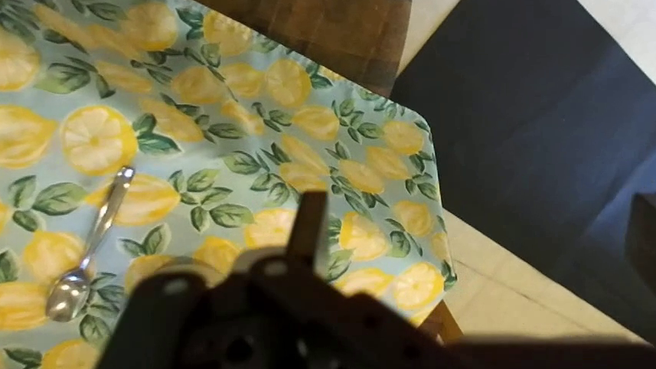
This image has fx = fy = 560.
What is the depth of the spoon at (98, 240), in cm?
66.2
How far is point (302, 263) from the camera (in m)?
0.12
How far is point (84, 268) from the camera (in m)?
0.64
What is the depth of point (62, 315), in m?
0.64
